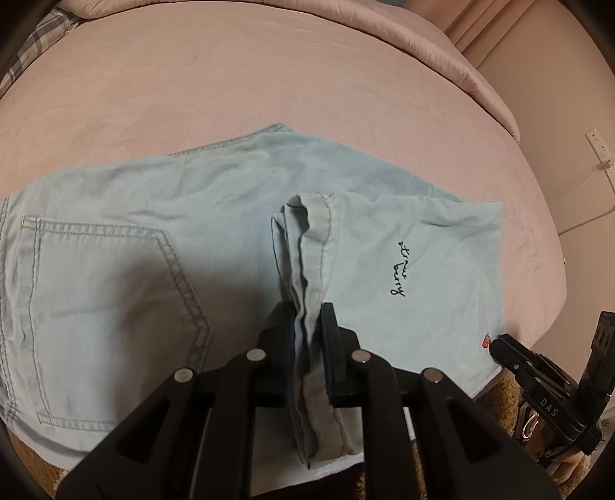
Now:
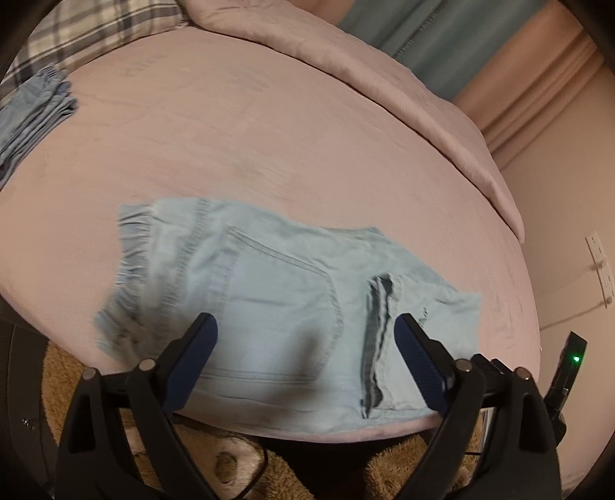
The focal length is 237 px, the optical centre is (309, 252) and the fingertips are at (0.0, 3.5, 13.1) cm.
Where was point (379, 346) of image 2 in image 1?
[302, 346]
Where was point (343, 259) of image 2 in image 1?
[204, 193]
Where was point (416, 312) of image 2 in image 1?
[383, 254]
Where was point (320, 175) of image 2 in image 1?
[193, 92]
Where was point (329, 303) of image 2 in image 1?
[170, 287]
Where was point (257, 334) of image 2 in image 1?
[78, 363]
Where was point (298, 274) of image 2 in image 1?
[108, 251]
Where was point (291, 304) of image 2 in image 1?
[107, 305]
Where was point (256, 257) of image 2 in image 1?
[57, 244]
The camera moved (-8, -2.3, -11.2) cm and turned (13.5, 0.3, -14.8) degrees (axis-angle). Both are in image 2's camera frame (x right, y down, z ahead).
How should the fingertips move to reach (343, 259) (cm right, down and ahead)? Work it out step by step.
Same point in image 1: (204, 193)
Lens distortion: small
With the camera's turn undone = (204, 193) rotated by (-13.5, -0.3, 14.8) degrees = (218, 226)
Parallax in x = 218 - 343 = -125 px
Pixels from centre = 218 - 309 = -91 px
Depth = (focal length · move right - pixels from centre · move ahead) / parallax = (237 · (-8) - (-91) · (-11.2)) / (-125) = (-1896 - 1019.2) / (-125) = -2915.2 / (-125) = 23.3 cm
Right of the camera = (x - centre x) · depth / focal length = (343 - 309) · 23.3 / 237 = 3.3 cm
Down from the camera = (y - centre y) · depth / focal length = (259 - 252) · 23.3 / 237 = 0.7 cm
From the fingertips = (right, down, depth) - fingertips = (3.3, 0.7, 23.3) - (0.0, 3.5, 13.1) = (3.3, -2.8, 10.2) cm
Between the fingers? no
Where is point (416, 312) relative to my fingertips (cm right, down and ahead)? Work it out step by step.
Same point in image 1: (383, 254)
Lens distortion: too large to triangulate
Estimated depth ≈ 23.4 cm
Right of the camera ≈ 11.7 cm
Down from the camera ≈ 6.5 cm
From the fingertips = (right, down, depth) - fingertips = (11.7, 6.5, 23.4) - (0.0, 3.5, 13.1) = (11.7, 3.0, 10.3) cm
Between the fingers? no
